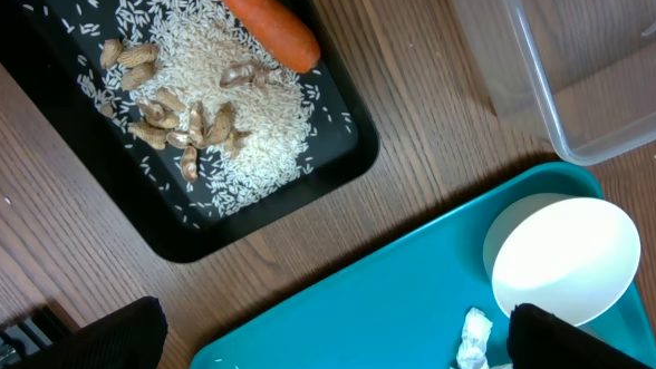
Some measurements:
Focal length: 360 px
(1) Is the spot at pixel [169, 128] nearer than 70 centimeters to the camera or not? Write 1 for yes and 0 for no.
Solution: 1
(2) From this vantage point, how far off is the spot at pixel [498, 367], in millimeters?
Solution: Depth: 357 millimeters.
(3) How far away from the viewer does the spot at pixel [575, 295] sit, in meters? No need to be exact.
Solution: The spot at pixel [575, 295] sits about 0.31 meters away.
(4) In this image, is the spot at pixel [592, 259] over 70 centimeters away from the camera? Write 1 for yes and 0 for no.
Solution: 0
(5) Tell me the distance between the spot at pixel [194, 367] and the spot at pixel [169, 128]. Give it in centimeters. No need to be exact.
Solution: It's about 22 centimeters.
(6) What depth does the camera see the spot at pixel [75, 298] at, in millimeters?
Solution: I'd estimate 327 millimeters.
